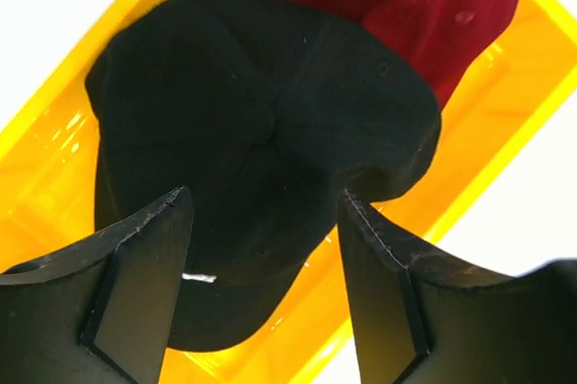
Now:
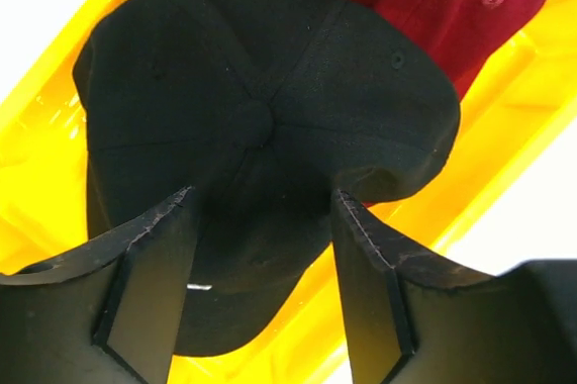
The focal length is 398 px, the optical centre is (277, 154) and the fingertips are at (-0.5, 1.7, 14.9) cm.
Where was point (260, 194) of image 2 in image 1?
[263, 184]
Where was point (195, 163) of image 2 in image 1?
[203, 159]
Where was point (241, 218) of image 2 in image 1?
[246, 207]
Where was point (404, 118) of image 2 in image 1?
[388, 119]
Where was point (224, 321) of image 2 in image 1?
[227, 314]
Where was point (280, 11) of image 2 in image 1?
[278, 26]
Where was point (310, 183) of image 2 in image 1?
[309, 177]
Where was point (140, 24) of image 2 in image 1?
[153, 39]
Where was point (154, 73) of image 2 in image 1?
[164, 81]
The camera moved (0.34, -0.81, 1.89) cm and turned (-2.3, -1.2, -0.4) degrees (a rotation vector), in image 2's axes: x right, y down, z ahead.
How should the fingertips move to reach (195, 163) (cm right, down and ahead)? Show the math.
In image 1: (203, 159)
Lens distortion: small
With the camera's turn undone = (203, 159) rotated by (2.3, 1.2, 0.4) degrees = (212, 143)
Disparity in y = 143 - 163 = -20 px
Pixels from centre = 143 - 154 = -11 px
Depth = (focal length * move down - pixels from centre * move ahead) / disparity = (398 * (-0.81) - (-11) * 1.89) / (-20) = (-322.38 - (-20.79)) / (-20) = -301.59 / (-20) = 15.1 cm
Right of the camera = (x - centre x) * depth / focal length = (195 - 277) * 15.1 / 398 = -3.1 cm
Down from the camera = (y - centre y) * depth / focal length = (163 - 154) * 15.1 / 398 = 0.3 cm
From the fingertips = (right, down, depth) - fingertips = (-3.1, 0.3, 15.1) - (-0.5, 1.7, 14.9) = (-2.6, -1.4, 0.2) cm
Would closing now pinch that exact spot? maybe
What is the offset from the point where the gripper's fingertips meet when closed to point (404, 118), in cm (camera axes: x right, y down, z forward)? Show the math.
In image 1: (388, 119)
Lens distortion: small
With the camera's turn undone = (388, 119) rotated by (2.3, 1.2, 0.4) degrees = (398, 103)
Disparity in y = 103 - 118 = -15 px
Pixels from centre = 103 - 154 = -51 px
Depth = (focal length * move down - pixels from centre * move ahead) / disparity = (398 * (-0.81) - (-51) * 1.89) / (-15) = (-322.38 - (-96.39)) / (-15) = -225.99 / (-15) = 15.1 cm
Right of the camera = (x - centre x) * depth / focal length = (404 - 277) * 15.1 / 398 = 4.8 cm
Down from the camera = (y - centre y) * depth / focal length = (118 - 154) * 15.1 / 398 = -1.4 cm
From the fingertips = (right, down, depth) - fingertips = (4.8, -1.4, 15.1) - (-0.5, 1.7, 14.9) = (5.3, -3.1, 0.2) cm
Would closing now pinch that exact spot? no
